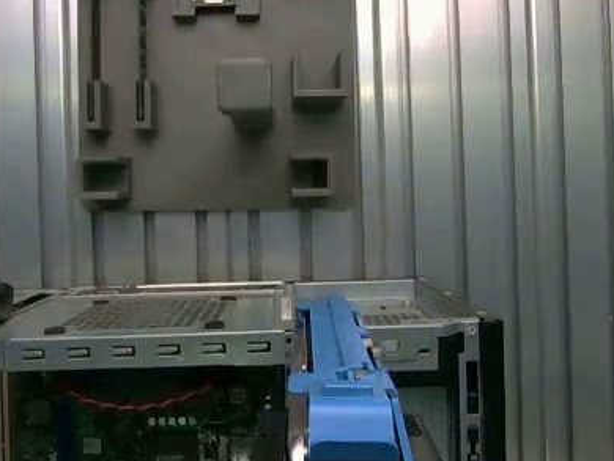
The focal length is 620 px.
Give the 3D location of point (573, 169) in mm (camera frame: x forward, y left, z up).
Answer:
(482, -207, 48)

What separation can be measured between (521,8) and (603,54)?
0.241 feet

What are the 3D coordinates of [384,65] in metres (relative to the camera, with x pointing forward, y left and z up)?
(0.472, -0.060, 0.127)

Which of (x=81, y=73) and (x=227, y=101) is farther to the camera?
(x=81, y=73)

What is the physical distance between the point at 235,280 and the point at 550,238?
0.802 feet

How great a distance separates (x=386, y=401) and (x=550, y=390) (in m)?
0.41

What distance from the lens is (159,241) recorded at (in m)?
0.47

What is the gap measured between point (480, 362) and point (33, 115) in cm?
36.4

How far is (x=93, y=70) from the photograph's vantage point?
1.470 ft

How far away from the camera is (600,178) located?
1.583 ft

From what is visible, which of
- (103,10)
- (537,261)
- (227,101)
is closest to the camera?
(227,101)

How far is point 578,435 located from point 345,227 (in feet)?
0.80

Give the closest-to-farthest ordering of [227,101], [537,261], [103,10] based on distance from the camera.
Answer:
[227,101] < [103,10] < [537,261]

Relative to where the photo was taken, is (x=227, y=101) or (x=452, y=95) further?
(x=452, y=95)

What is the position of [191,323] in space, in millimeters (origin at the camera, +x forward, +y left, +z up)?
(328, 61, -48)

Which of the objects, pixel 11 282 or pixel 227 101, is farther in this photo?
pixel 11 282

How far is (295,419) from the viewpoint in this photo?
0.455ft

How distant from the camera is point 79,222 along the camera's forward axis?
47.0 cm

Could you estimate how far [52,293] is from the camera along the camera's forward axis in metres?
0.45

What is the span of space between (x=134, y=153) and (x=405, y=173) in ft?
0.68

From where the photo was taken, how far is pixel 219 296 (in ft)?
1.34

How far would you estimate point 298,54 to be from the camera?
1.428 feet

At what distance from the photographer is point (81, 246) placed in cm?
47.1
